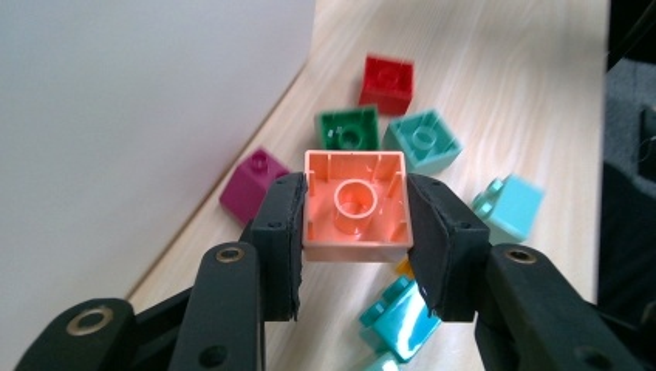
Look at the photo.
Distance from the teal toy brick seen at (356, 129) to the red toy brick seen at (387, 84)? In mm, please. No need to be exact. 49 millimeters
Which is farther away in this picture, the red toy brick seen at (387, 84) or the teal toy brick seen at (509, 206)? The red toy brick
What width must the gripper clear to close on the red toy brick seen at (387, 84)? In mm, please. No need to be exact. 33 millimeters
